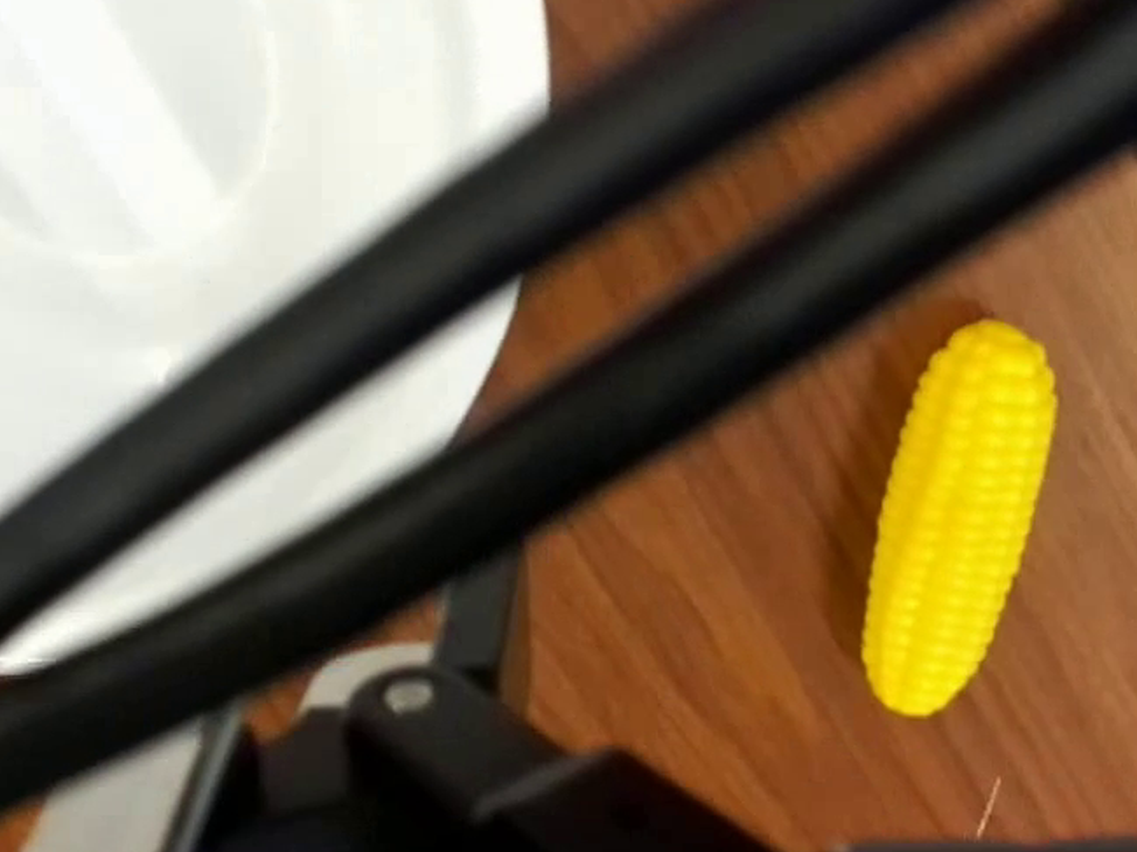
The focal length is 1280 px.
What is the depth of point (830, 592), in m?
0.302
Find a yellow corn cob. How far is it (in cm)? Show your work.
Location: (980, 420)
Endpoints: (903, 712), (1006, 326)
Size in the image = √((1006 − 903)² + (712 − 326)²) = 400 px
Real size ≈ 8.8 cm
Distance = focal length × real size ÷ size in the image = 1280 × 8.8 ÷ 400 = 28.2 cm
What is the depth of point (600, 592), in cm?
30.4
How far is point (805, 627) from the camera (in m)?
0.304
